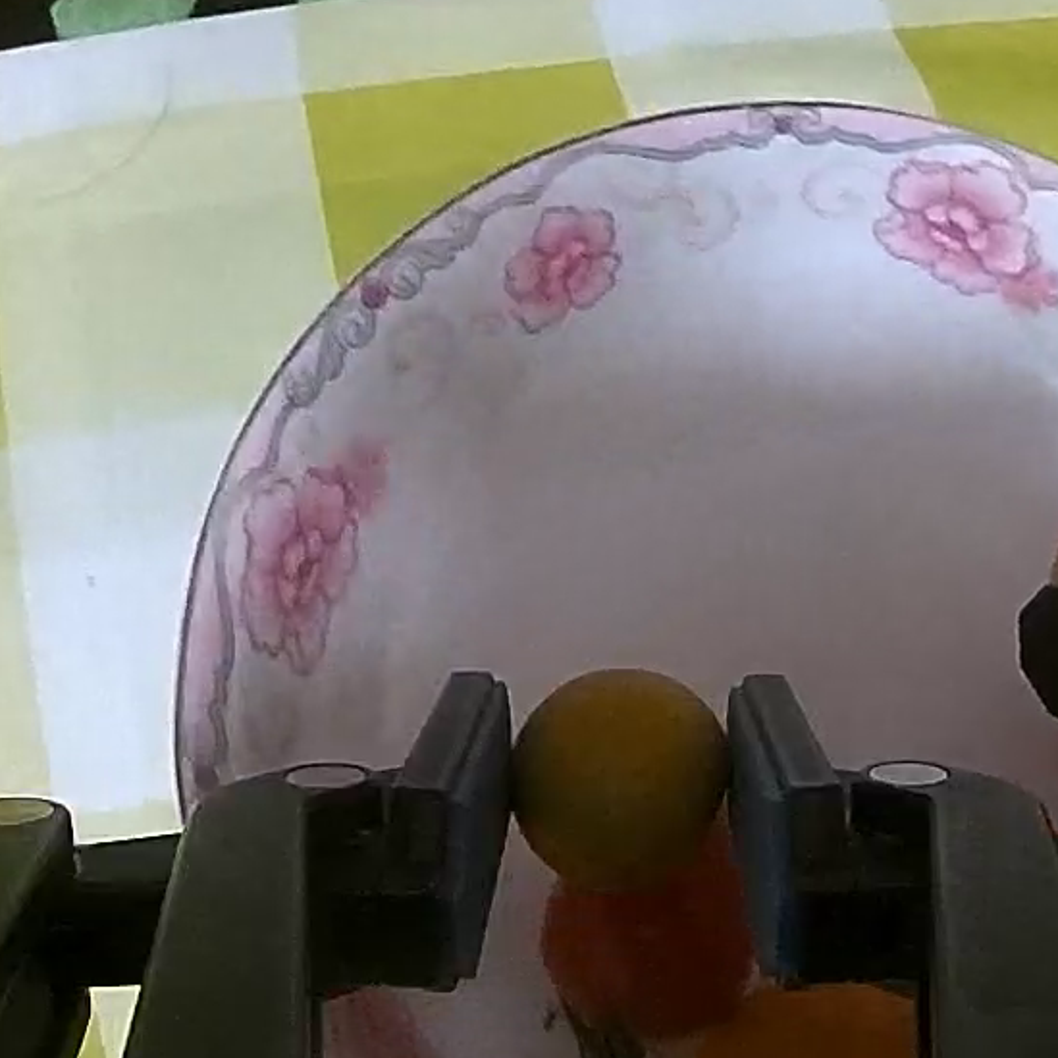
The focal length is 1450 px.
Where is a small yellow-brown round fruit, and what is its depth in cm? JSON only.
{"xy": [619, 750], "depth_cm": 14.1}
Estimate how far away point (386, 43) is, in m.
0.25
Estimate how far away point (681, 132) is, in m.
0.21
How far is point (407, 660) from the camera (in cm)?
19.4
